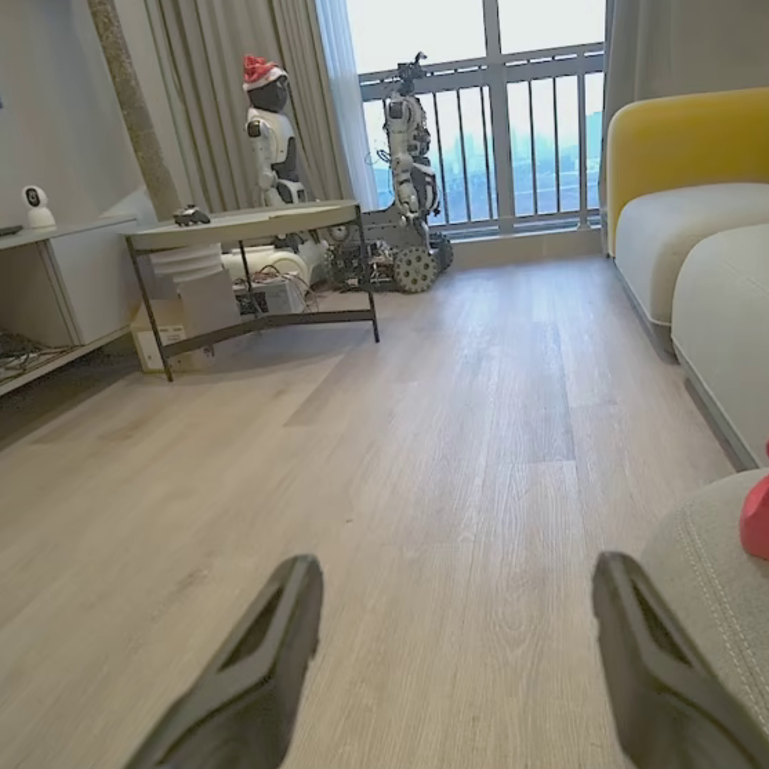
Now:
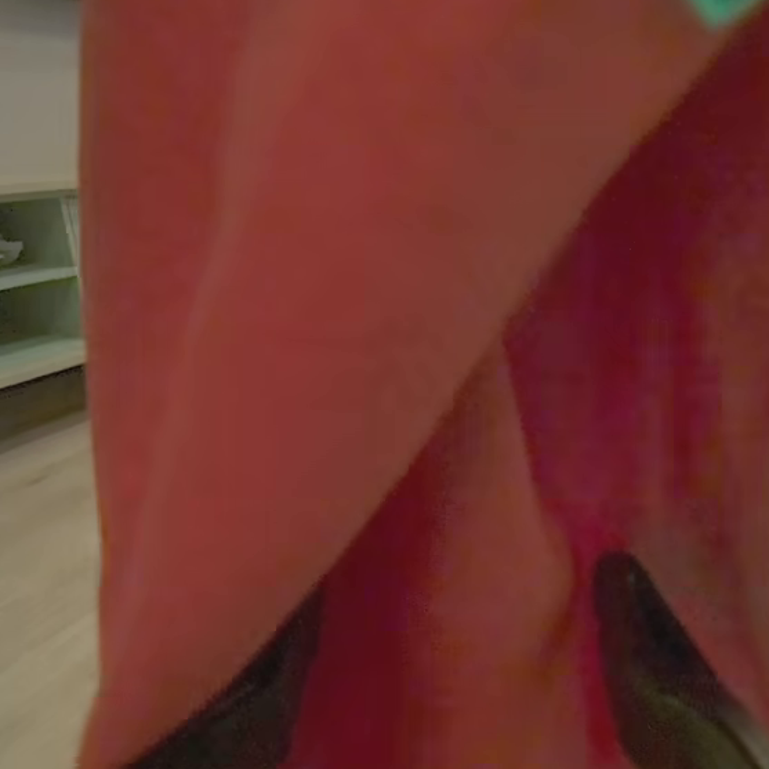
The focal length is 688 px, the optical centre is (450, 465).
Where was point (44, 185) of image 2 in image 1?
out of view
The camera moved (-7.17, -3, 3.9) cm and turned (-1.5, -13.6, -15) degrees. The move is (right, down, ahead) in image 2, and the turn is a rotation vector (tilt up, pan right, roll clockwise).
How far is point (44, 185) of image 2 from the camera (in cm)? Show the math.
Same point in image 1: out of view, so can't triangulate
Depth by eye ≈ 137.9 cm
